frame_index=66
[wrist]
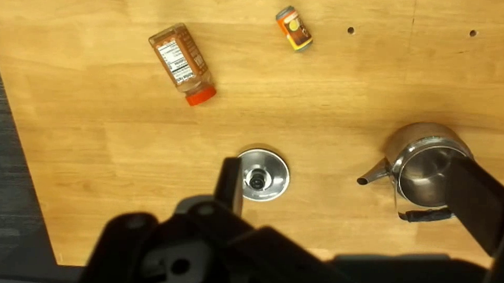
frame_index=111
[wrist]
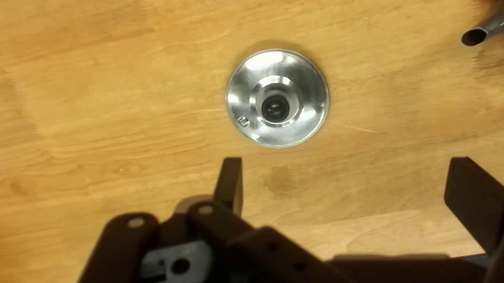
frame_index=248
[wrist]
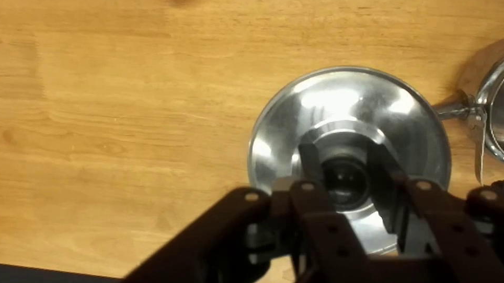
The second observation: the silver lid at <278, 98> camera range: 33.3 cm
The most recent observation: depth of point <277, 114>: 17.9 cm
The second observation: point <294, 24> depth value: 33.3 cm
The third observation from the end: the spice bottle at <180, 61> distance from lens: 51.2 cm
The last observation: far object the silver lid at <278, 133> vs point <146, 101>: point <146, 101>
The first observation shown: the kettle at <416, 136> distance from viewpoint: 50.9 cm
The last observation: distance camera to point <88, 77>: 43.3 cm
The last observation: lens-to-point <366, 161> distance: 16.2 cm
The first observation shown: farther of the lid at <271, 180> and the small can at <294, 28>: the lid
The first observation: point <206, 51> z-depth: 54.6 cm
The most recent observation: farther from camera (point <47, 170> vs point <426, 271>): point <47, 170>
